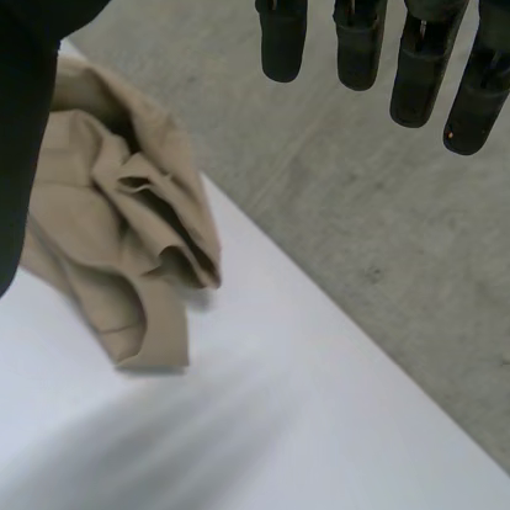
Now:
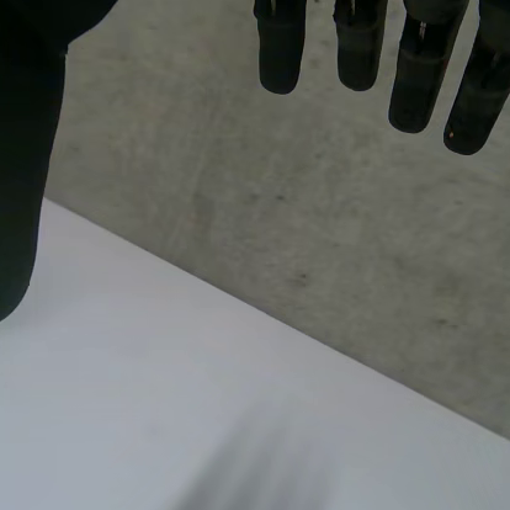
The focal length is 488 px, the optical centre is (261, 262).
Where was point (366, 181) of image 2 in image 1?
[476, 196]
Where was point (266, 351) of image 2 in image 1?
[319, 334]
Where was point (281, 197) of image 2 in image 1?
[381, 186]
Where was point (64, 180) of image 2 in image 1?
[171, 107]
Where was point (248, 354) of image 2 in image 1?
[301, 331]
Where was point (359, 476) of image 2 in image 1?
[377, 487]
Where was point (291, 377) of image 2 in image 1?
[336, 368]
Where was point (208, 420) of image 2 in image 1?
[248, 385]
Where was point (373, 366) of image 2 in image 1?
[419, 382]
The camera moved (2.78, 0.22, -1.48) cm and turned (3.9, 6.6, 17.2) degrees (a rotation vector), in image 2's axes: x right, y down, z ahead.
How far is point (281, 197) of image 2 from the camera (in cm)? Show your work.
In image 1: (381, 186)
Lens distortion: small
Without the rotation = (381, 186) rotated by (-3.9, -6.6, -17.2) degrees = (301, 198)
Disparity in x = 301 - 281 = 20 px
Pixels from centre = 301 - 261 = 40 px
Depth = (focal length * move right - pixels from centre * move ahead) / disparity = (488 * 2.78 - 40 * (-1.48)) / 20 = (1356.64 - (-59.2)) / 20 = 1415.84 / 20 = 70.8 cm
